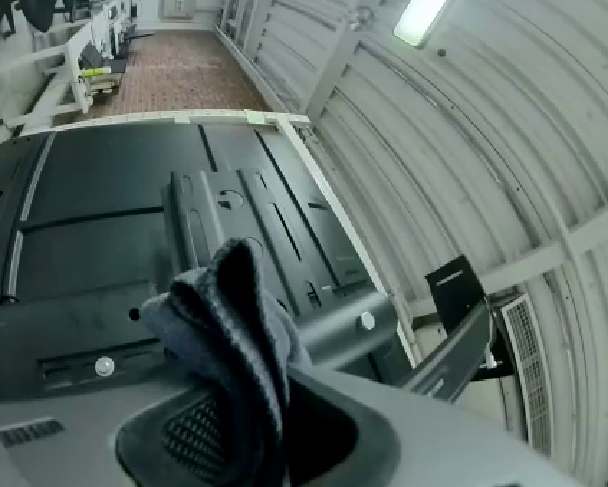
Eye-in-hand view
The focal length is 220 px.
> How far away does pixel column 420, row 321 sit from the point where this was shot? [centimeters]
135.3 cm
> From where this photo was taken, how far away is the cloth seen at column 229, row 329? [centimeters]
6.8 cm
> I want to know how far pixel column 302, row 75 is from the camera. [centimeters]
215.0 cm
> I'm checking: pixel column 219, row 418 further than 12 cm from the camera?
no
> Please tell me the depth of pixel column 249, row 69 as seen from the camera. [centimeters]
240.1 cm
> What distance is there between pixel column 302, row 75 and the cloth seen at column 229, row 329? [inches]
111.5 in
